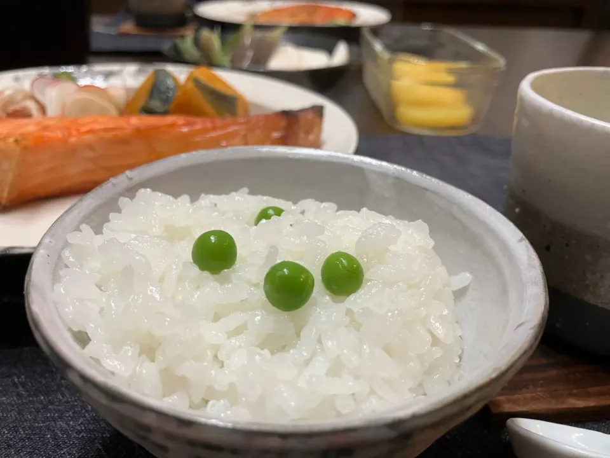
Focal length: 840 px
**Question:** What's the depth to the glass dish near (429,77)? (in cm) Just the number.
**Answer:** 56.3

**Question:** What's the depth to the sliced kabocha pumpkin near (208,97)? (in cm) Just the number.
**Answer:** 50.6

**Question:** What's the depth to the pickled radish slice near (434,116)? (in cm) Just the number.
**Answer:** 56.7

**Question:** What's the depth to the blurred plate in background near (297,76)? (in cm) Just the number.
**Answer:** 59.2

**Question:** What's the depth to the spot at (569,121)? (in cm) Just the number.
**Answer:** 36.6

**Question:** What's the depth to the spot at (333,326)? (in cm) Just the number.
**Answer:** 33.0

